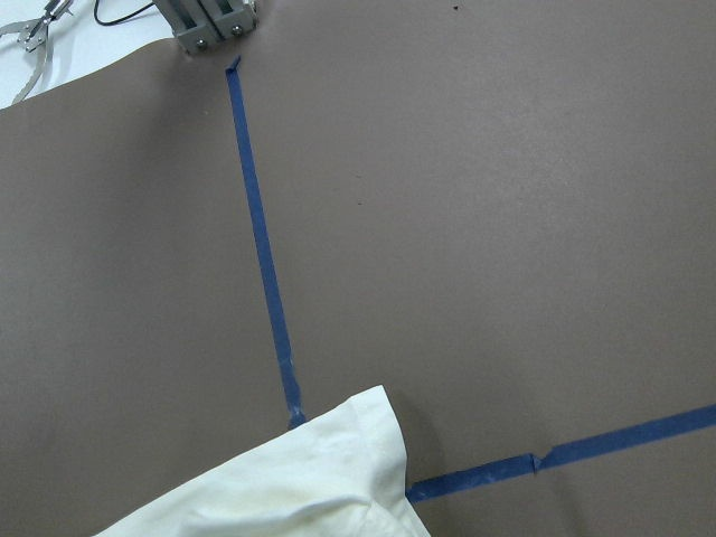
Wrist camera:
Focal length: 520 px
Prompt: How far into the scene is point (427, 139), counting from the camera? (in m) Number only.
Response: 0.365

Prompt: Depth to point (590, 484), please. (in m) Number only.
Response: 0.272

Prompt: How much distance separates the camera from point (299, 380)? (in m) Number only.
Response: 0.328

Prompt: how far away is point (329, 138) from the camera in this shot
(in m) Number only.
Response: 0.385

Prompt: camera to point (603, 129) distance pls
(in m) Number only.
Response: 0.337

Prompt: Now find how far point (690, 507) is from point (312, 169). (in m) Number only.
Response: 0.303

